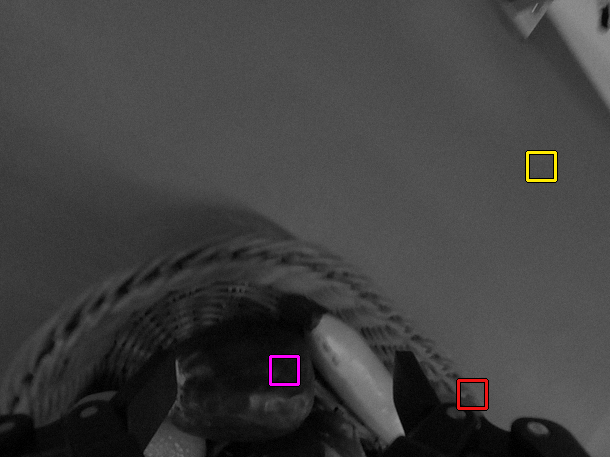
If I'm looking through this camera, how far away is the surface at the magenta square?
0.202 m.
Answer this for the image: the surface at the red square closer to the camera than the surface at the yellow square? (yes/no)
Yes.
